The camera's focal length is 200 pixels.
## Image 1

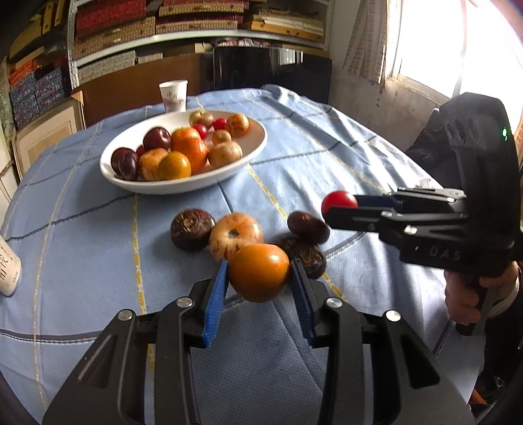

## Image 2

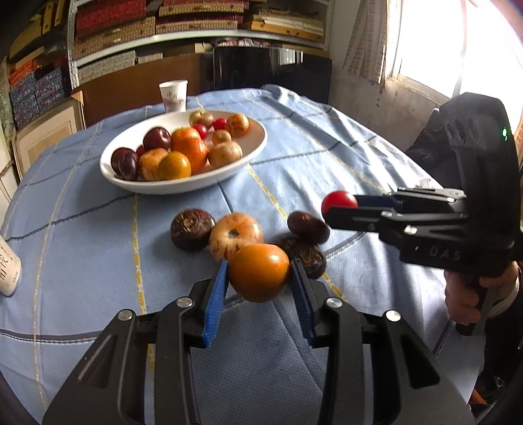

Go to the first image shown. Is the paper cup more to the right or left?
Left
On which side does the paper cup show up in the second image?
Left
